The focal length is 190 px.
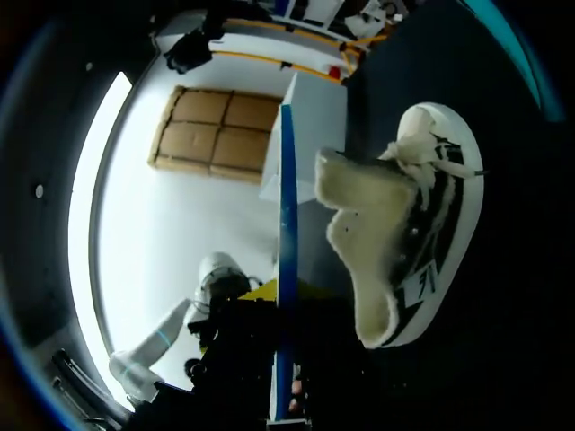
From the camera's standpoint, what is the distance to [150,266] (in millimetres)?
1335

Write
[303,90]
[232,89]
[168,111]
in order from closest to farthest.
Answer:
[303,90]
[168,111]
[232,89]

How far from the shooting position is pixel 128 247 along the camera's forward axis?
128.7 cm

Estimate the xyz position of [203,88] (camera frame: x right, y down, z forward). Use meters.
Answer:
(-0.771, -1.151, 1.362)

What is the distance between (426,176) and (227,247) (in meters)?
1.557

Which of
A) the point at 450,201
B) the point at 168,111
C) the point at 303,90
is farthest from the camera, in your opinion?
the point at 168,111

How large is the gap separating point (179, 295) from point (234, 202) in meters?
0.988

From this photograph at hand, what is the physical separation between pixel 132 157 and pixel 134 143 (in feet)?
0.506

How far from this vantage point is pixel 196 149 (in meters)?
1.353

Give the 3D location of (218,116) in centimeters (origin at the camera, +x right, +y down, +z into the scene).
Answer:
(-57.6, -81.7, 139.1)

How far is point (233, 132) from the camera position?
1412 millimetres

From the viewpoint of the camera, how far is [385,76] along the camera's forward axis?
250mm

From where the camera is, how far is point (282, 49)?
148.8 cm

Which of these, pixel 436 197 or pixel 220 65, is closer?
pixel 436 197

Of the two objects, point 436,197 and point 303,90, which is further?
point 303,90

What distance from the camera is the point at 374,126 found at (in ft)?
0.954

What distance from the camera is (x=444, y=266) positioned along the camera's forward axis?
11.0 centimetres

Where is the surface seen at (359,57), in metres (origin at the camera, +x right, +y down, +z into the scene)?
(0.809, -1.720, 1.470)

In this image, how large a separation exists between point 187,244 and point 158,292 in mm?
573

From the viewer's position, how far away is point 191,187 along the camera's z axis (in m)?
1.461

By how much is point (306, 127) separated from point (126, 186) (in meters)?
1.814

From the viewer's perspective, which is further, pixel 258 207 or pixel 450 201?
pixel 258 207

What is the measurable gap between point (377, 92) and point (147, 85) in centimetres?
240.4
